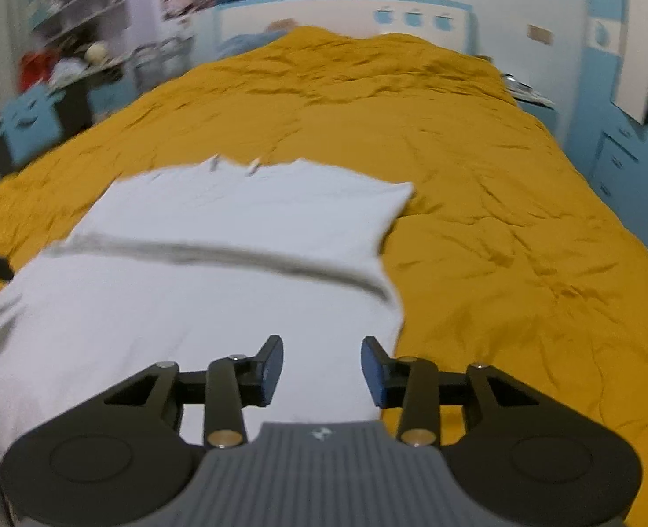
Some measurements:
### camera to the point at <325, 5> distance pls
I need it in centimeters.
154.1 cm.

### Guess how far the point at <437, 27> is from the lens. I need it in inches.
58.6 in.

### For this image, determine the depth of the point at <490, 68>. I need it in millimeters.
1295 mm.

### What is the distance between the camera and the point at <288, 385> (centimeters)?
23.5 cm.

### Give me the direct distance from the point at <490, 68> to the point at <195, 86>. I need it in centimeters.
140.0 cm.

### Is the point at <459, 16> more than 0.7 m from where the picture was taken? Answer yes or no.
Yes.

